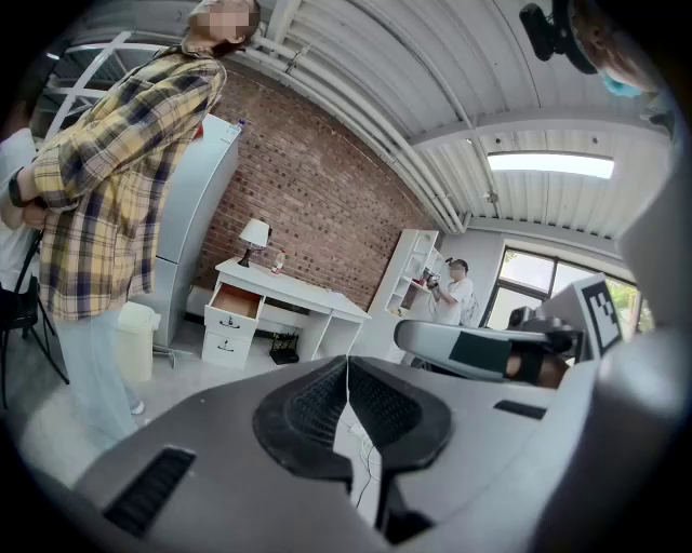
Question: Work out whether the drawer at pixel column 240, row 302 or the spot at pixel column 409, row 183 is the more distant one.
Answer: the spot at pixel column 409, row 183

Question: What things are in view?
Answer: There are several people, a white desk with a lamp, a refrigerator, a trash bin, shelves, a chair, windows and black gripper jaws.

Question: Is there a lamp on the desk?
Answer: Yes, there is.

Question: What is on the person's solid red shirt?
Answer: No one is in a solid red shirt; the person standing on the left wears a yellow and dark plaid shirt.

